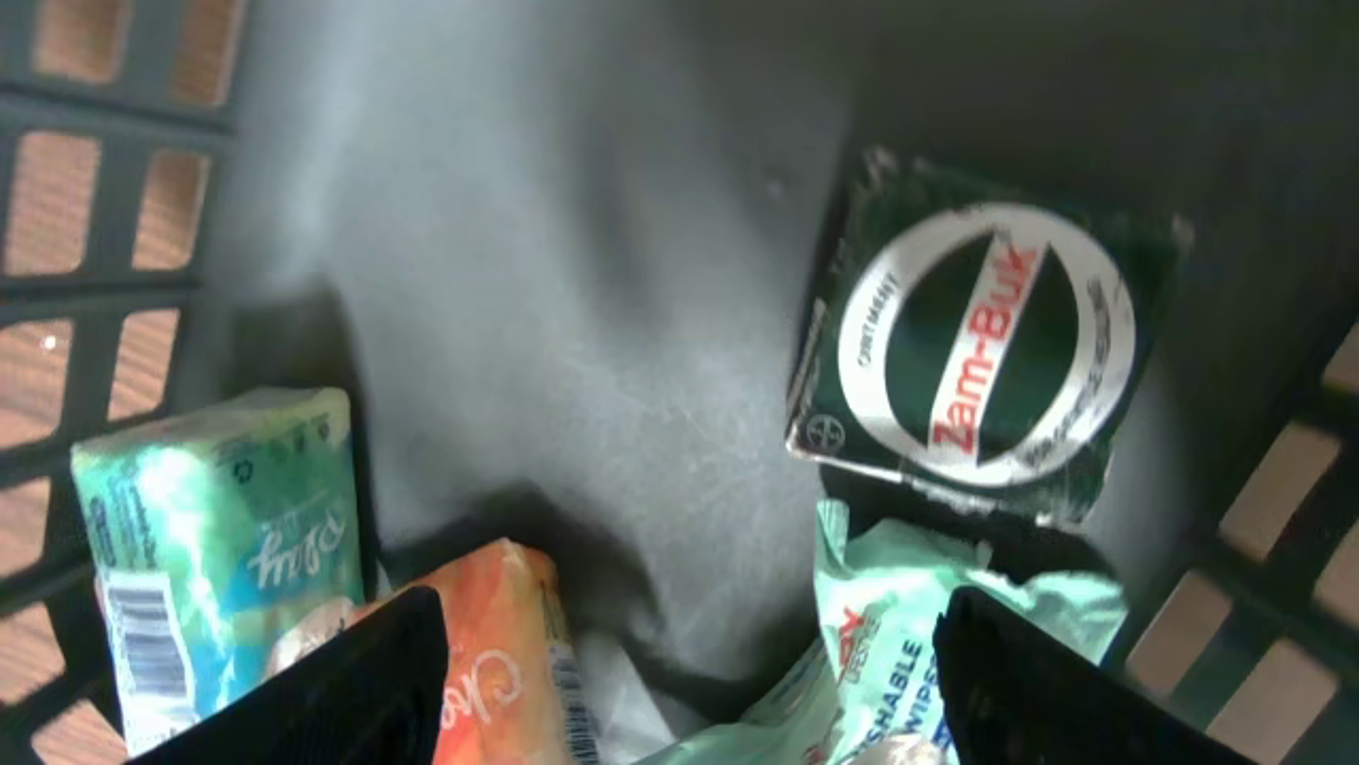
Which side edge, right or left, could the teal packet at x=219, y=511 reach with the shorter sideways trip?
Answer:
left
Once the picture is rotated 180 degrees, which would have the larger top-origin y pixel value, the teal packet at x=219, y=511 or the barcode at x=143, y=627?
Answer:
the teal packet
